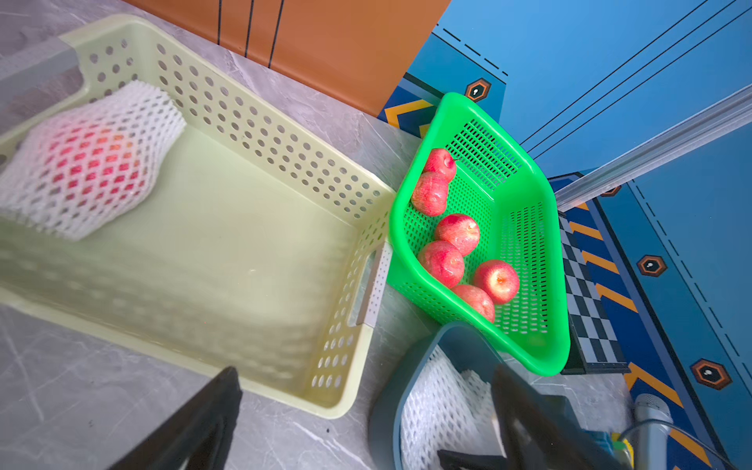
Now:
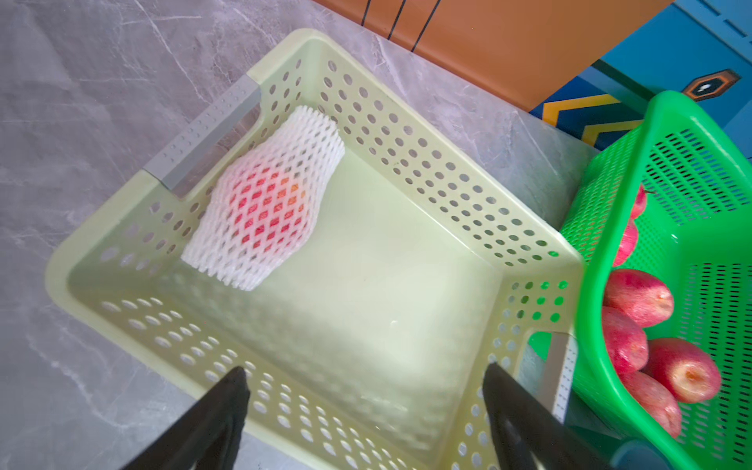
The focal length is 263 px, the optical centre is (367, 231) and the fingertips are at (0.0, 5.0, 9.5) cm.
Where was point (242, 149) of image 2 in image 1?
[63, 109]
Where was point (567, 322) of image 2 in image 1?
[385, 235]
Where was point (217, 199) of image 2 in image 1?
[26, 143]
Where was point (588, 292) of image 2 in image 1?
[394, 208]
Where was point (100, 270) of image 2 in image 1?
out of view
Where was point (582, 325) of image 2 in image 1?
[392, 233]
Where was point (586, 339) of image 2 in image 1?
[394, 243]
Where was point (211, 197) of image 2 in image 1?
[20, 147]
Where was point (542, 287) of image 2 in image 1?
[376, 223]
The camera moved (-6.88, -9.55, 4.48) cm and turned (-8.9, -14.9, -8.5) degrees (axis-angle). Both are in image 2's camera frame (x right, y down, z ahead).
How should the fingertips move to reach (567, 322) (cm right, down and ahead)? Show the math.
In image 1: (385, 235)
Lens distortion: small
Without the rotation = (385, 235) rotated by (8.9, 14.9, 8.5) degrees = (459, 201)
Parallax in y = 201 − 322 = -121 px
Pixels from centre = 201 − 231 = -30 px
Depth = (focal length × move down − pixels from centre × move ahead) ÷ parallax = (263 × (-9.55) − (-30) × 4.48) ÷ (-121) = (-2511.65 − (-134.4)) ÷ (-121) = -2377.25 ÷ (-121) = 19.6 cm
Right of the camera ≈ 14.9 cm
Down from the camera ≈ 6.4 cm
From the fingertips = (right, down, depth) − fingertips = (14.9, 6.4, 19.6) − (0.0, 5.0, 9.5) = (14.9, 1.4, 10.1) cm
Between the fingers? no
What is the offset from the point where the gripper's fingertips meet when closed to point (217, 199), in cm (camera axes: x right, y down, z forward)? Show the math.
In image 1: (26, 143)
Lens distortion: small
Without the rotation = (26, 143) rotated by (8.9, 14.9, 8.5) degrees = (165, 85)
Parallax in y = 85 − 199 = -114 px
Pixels from centre = 85 − 231 = -146 px
Depth = (focal length × move down − pixels from centre × move ahead) ÷ parallax = (263 × (-9.55) − (-146) × 4.48) ÷ (-114) = (-2511.65 − (-654.08)) ÷ (-114) = -1857.57 ÷ (-114) = 16.3 cm
Right of the camera ≈ -9.3 cm
Down from the camera ≈ -1.8 cm
From the fingertips = (right, down, depth) − fingertips = (-9.3, -1.8, 16.3) − (0.0, 5.0, 9.5) = (-9.3, -6.8, 6.8) cm
Between the fingers? no
